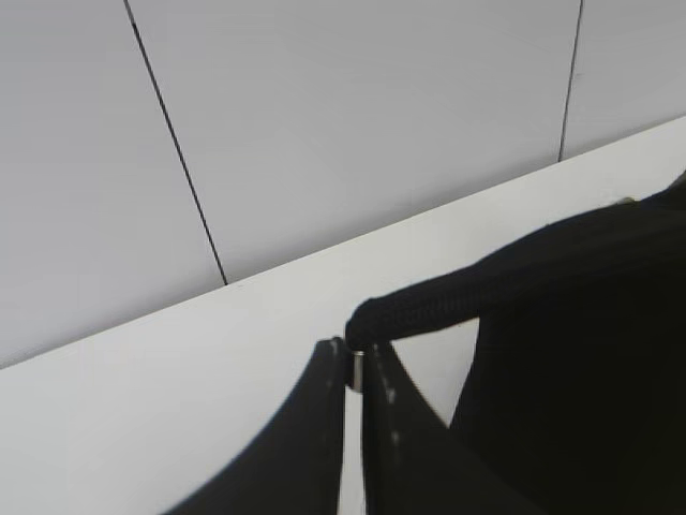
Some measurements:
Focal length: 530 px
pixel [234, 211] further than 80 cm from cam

No.

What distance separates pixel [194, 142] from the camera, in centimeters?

39.6 cm.

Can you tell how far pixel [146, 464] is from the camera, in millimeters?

333 mm.

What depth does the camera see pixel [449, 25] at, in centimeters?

43.6 cm.

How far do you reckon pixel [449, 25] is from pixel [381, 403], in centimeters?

41.0 cm.

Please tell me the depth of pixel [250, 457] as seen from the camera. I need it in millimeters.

74 mm.

